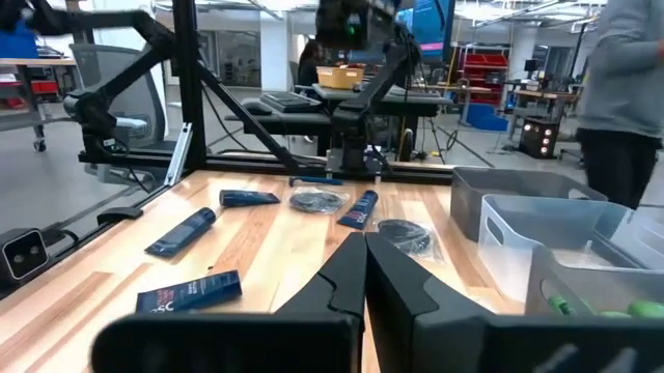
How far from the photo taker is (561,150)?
415.2cm

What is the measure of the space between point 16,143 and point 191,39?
174.39 inches

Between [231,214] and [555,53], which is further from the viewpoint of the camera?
[555,53]

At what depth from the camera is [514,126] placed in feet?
14.691

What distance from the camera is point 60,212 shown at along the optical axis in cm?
224.1

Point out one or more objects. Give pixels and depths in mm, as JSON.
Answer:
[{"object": "packet", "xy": [404, 233], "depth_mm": 521}, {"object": "tubes", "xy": [183, 232], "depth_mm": 463}]

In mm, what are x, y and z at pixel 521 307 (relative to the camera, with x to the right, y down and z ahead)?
(211, 132, 372)

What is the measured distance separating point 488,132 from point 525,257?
16.050ft

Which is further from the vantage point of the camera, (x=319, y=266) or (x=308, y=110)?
(x=308, y=110)

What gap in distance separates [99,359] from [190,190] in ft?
2.222

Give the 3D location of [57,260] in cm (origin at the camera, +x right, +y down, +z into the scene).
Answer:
(-33.8, 8.8, 40.8)

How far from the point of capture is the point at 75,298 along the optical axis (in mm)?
350

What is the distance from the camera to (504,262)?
39.0cm

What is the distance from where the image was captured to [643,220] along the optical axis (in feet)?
1.397

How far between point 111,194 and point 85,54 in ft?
3.632

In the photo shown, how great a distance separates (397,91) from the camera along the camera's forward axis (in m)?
1.275

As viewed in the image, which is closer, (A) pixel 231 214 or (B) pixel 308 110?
(A) pixel 231 214

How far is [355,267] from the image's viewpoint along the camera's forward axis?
77mm
